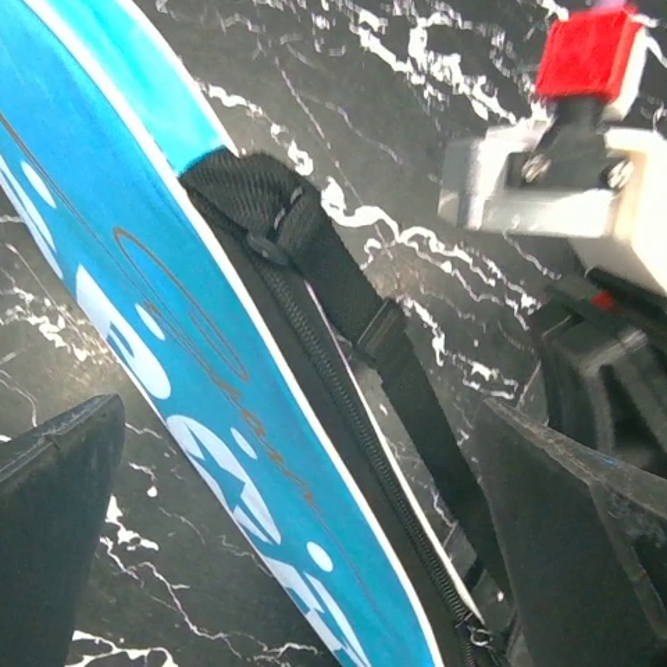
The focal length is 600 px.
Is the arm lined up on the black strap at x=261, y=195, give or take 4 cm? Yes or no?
Yes.
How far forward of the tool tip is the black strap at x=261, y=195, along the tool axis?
5.0 cm.
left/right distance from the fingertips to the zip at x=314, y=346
0.5 cm right.
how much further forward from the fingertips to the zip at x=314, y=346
3.0 cm.
